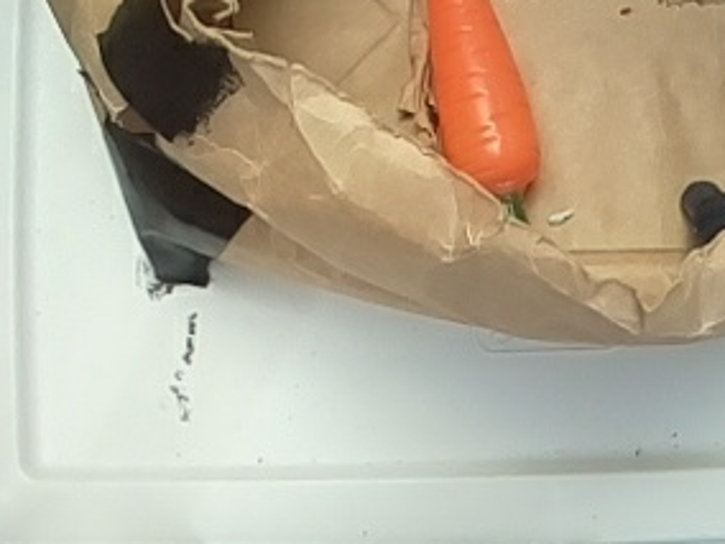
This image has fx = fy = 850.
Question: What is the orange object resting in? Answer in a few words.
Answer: A crumpled brown paper bag

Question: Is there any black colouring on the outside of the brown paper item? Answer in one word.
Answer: Yes

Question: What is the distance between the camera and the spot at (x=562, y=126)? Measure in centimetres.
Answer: Approximately 28.0 cm.

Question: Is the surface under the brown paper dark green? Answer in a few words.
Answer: No, it's white.

